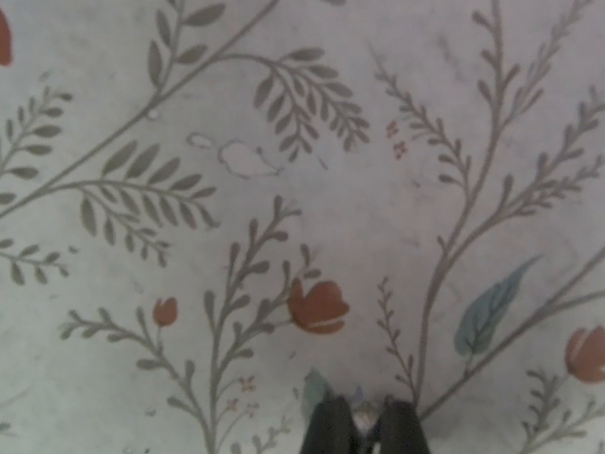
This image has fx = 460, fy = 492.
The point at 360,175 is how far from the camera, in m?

0.087m

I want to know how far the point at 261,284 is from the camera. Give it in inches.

3.9in

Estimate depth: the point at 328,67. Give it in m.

0.082m

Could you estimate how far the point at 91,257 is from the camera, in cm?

10.4cm

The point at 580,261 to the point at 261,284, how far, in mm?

64mm

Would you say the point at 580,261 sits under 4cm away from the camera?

no

